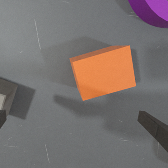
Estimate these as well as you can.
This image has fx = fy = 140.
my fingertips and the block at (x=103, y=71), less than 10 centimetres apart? yes
